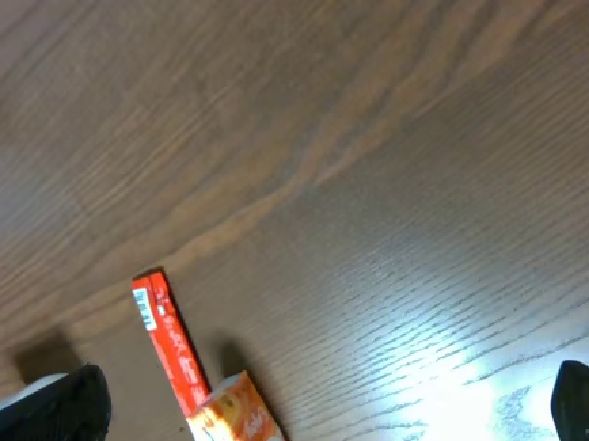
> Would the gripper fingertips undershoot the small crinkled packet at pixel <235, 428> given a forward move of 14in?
No.
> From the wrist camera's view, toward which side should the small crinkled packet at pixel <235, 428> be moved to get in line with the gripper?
right
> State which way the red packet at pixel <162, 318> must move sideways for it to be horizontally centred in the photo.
right
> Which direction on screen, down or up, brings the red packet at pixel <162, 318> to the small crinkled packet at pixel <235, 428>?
down
